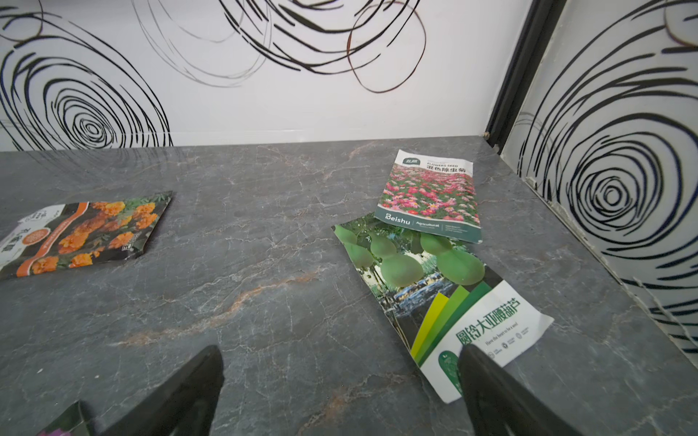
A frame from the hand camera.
1. If fog creeps into the image from the top edge, which of the green-fruit packet at pixel (427, 279) or the red-pink flower-field packet at pixel (430, 196) is swallowed first?
The red-pink flower-field packet.
2. Of the gripper's left or right sides in the wrist camera view, which one lacks the green-fruit packet at pixel (427, 279)?
Left.
3. Reading the photo row by row from the top, which of the green-fruit packet at pixel (427, 279) or the red-pink flower-field packet at pixel (430, 196) would you reach first?
The red-pink flower-field packet.
